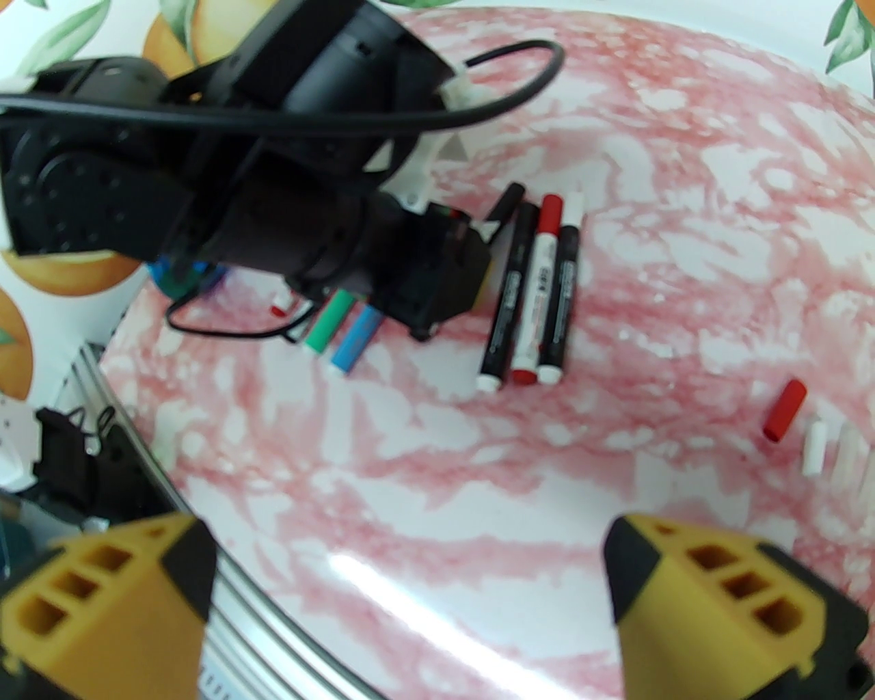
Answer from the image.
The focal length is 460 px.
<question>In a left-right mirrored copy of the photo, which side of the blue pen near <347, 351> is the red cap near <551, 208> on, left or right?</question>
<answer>Left</answer>
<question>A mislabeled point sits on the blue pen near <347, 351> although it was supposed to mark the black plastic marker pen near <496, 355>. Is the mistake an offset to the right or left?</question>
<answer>Left</answer>
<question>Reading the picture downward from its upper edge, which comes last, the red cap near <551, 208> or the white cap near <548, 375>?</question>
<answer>The white cap</answer>
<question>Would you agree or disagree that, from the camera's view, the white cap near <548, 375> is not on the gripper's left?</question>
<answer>Agree</answer>
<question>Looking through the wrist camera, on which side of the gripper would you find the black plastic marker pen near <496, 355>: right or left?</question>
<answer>Right</answer>
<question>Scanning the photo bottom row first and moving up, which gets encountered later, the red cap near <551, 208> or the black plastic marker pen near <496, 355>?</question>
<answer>The red cap</answer>
